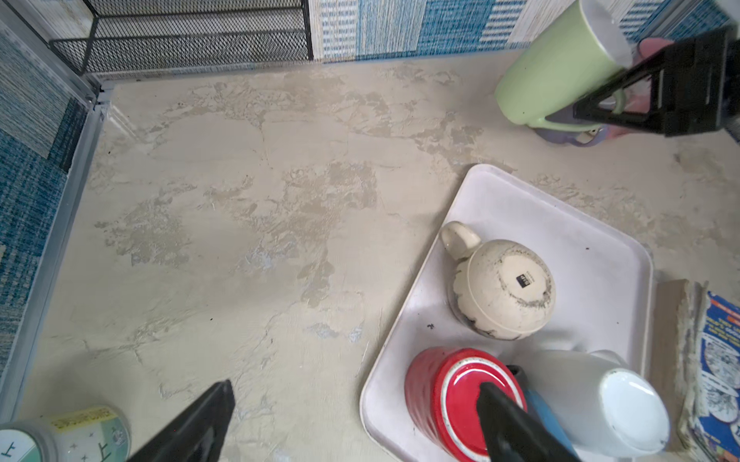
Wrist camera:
In the frame, the white mug at <605, 403> relative to the red mug at <448, 372> is on the right.
In this photo, the way the red mug at <448, 372> must go, left or right, to reach the light green mug at <579, 52> is right.
the on-screen vertical direction for getting the light green mug at <579, 52> to the cream mug at <502, 297> is down
Toward the light green mug at <579, 52>, the white mug at <605, 403> must move in the image in this vertical direction: up.
Increasing the gripper's distance from the cream mug at <502, 297> requires a lateral move to the left.
Vertical direction of the light green mug at <579, 52> from the red mug at <448, 372> in the frame: up
